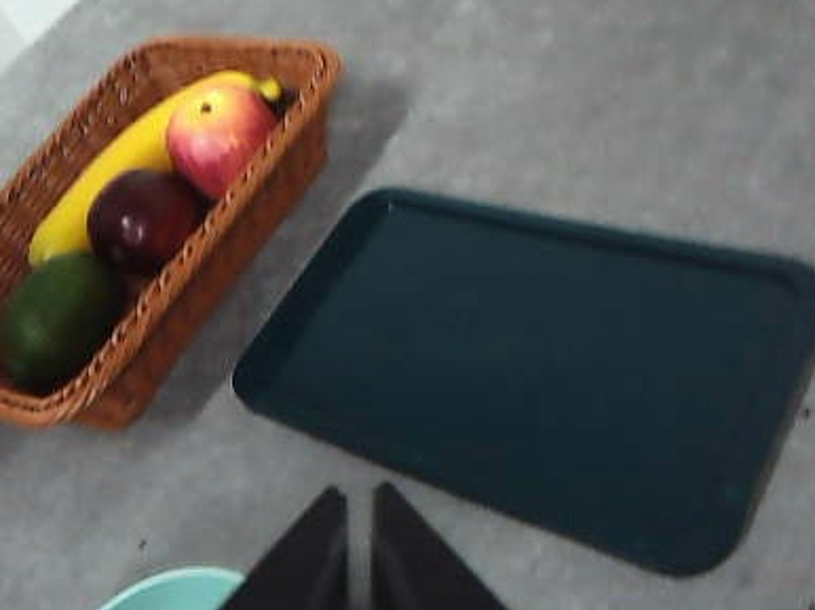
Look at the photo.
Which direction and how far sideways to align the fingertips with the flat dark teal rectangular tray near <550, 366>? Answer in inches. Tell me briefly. For the flat dark teal rectangular tray near <550, 366>: 3.6 in right.
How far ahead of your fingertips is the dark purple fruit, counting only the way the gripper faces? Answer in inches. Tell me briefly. About 16.5 in.
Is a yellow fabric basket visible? Nope
